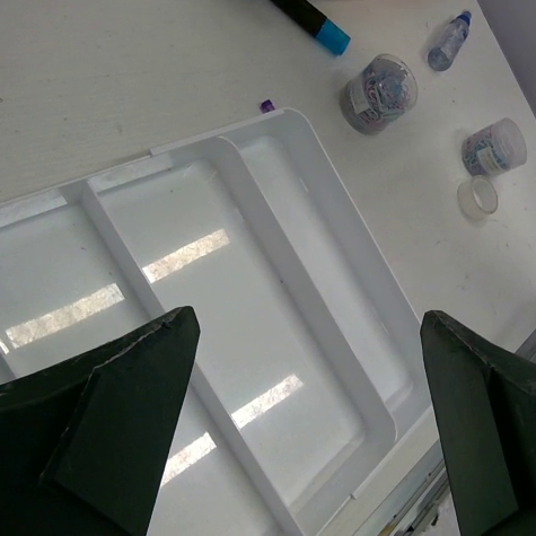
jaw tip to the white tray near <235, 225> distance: 8 inches
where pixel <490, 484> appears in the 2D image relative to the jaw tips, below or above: below
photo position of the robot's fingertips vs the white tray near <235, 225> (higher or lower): lower
